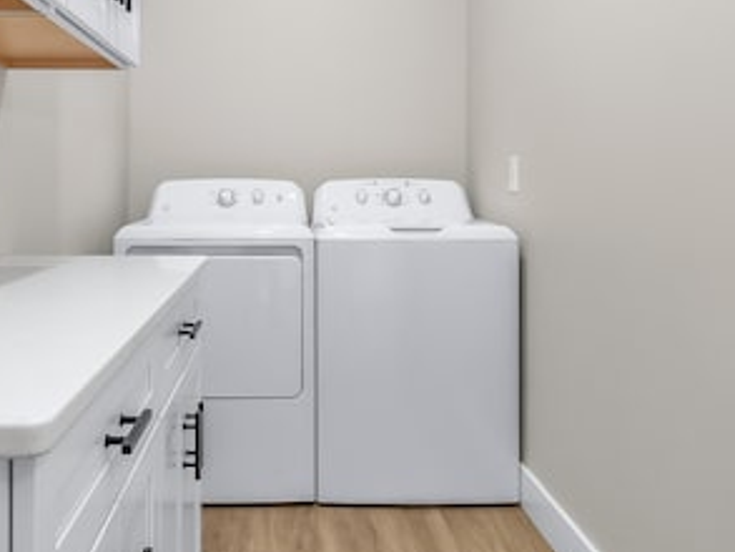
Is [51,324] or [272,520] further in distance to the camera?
[272,520]

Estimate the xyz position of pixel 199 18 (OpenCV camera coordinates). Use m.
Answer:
(-0.65, -1.00, 3.00)

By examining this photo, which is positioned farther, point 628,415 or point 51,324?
point 628,415

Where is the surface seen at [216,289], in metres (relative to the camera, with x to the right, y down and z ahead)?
(-0.47, 0.04, 2.46)

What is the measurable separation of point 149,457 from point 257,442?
1426 mm

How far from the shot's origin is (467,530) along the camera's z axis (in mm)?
2437

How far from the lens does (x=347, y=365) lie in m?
2.54

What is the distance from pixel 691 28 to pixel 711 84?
130 mm

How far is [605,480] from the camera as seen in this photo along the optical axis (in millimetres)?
1982

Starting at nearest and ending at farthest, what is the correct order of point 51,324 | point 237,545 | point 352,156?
point 51,324
point 237,545
point 352,156

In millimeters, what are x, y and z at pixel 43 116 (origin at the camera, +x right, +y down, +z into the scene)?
(-878, -431, 2083)

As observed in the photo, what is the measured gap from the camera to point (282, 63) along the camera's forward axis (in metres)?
3.05

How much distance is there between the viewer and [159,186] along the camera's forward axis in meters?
2.92

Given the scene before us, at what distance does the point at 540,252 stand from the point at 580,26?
665 millimetres

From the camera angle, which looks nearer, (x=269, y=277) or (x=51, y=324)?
(x=51, y=324)

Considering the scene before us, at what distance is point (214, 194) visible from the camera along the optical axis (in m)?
2.92

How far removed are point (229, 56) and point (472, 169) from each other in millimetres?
1030

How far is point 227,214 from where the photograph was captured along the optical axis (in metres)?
2.89

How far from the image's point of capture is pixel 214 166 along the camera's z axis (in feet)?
10.1

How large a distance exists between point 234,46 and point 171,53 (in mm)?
246

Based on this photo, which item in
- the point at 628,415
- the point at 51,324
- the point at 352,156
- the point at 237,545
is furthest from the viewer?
the point at 352,156

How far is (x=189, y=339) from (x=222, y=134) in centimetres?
169

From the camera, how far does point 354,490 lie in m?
2.57
